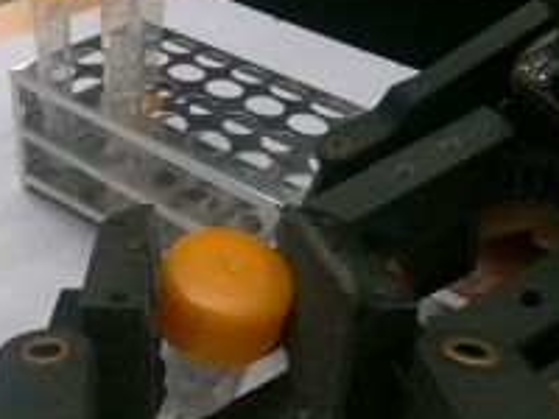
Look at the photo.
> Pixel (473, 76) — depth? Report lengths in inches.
5.6 inches
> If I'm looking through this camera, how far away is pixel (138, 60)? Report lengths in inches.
11.8 inches
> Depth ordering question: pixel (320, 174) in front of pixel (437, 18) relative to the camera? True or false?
true
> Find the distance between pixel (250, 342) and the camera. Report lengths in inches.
3.8 inches
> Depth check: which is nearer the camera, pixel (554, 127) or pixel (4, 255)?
pixel (554, 127)
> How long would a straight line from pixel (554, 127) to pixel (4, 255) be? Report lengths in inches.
9.7 inches
